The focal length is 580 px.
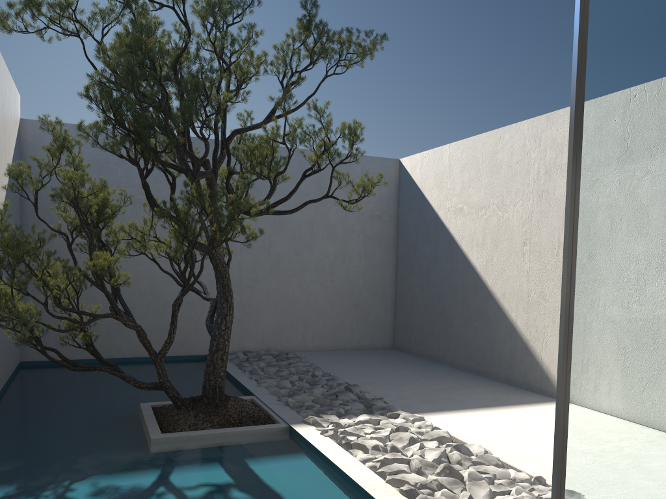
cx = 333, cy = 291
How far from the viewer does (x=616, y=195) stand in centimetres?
208

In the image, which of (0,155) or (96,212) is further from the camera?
(0,155)

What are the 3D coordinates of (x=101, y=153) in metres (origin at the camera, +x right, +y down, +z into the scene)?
(-2.73, -1.63, 6.79)

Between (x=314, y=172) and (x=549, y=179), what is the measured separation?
111 inches

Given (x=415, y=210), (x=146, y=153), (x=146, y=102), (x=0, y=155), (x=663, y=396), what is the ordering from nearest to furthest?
(x=663, y=396) < (x=146, y=102) < (x=146, y=153) < (x=0, y=155) < (x=415, y=210)

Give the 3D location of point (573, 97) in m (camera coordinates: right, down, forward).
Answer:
(0.82, -0.66, 1.97)

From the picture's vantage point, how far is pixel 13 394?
17.3 ft

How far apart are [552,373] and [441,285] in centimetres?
209

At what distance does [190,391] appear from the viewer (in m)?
5.57

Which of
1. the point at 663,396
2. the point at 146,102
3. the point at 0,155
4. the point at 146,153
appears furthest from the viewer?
the point at 0,155

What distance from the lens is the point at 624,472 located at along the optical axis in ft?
7.14

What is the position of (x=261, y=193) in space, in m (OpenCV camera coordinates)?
(-0.94, -1.29, 7.56)

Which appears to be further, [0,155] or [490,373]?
[490,373]

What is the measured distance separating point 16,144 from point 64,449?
3.86 m

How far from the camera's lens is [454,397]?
17.8ft

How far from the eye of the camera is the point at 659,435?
2240 millimetres

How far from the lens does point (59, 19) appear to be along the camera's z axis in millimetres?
3526

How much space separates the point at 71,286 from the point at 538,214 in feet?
14.1

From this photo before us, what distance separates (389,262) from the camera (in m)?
8.36

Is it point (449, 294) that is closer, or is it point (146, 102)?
point (146, 102)

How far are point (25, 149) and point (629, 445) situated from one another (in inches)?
262

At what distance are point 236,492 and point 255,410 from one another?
1.40 meters

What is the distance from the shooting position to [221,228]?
153 inches
